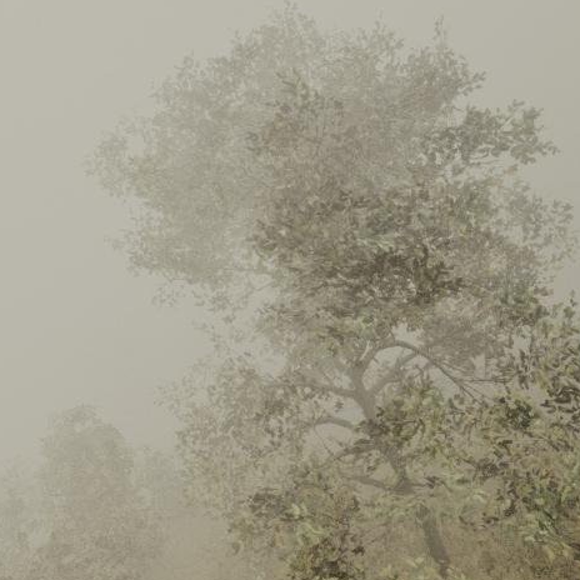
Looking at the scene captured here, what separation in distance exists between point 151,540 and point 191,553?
7.72ft

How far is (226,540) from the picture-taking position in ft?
44.4

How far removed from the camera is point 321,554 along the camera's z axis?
868 centimetres

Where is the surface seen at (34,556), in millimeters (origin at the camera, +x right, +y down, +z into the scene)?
(-7930, 8094, 12586)

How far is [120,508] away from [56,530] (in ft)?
12.9

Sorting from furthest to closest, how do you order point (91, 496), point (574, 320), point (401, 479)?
point (574, 320) > point (91, 496) > point (401, 479)

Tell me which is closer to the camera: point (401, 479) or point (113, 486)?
point (401, 479)

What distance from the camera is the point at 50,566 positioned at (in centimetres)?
1281

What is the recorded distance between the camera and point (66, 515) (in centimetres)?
1402

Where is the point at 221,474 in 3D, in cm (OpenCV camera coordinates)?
(-217, 551, 1277)

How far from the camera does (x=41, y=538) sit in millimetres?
27079

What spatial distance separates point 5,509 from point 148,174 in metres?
16.2

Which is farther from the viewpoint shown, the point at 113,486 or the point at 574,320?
the point at 574,320

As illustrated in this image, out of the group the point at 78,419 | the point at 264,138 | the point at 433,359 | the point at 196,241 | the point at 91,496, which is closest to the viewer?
the point at 264,138

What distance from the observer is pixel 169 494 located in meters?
22.1

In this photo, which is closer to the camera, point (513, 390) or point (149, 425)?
point (513, 390)

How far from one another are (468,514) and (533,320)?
9842mm

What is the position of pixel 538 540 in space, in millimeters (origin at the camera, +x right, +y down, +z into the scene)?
(5140, 5164, 9623)

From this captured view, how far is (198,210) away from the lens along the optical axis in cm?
1023

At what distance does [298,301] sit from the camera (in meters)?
10.1

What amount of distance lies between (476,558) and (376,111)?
12435mm
